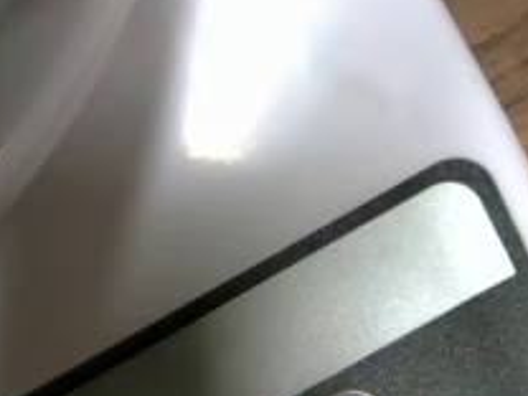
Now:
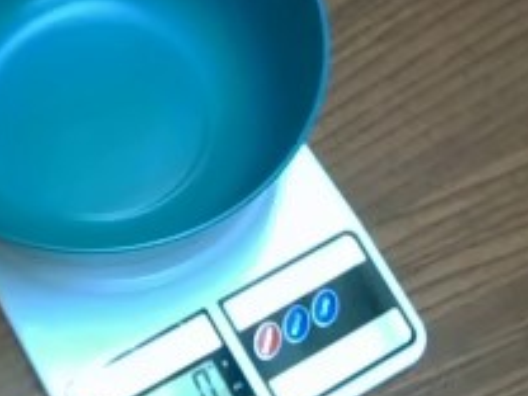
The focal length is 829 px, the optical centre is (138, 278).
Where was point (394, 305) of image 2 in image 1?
out of view
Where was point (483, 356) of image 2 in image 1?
out of view
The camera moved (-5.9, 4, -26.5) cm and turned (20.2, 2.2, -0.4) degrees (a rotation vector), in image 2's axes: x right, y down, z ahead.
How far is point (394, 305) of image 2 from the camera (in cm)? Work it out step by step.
Same point in image 1: out of view, so can't triangulate
Depth ≈ 35.0 cm
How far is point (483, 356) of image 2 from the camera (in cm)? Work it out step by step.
Same point in image 1: out of view, so can't triangulate
Depth ≈ 36.1 cm
